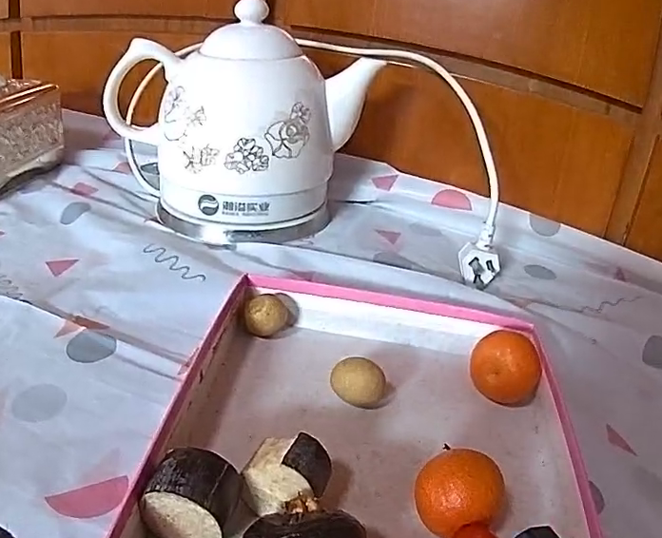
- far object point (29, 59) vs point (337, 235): Point (29, 59)
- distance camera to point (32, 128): 0.540 m
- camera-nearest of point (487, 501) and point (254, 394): Point (487, 501)
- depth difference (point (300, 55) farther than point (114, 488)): 0.225 m
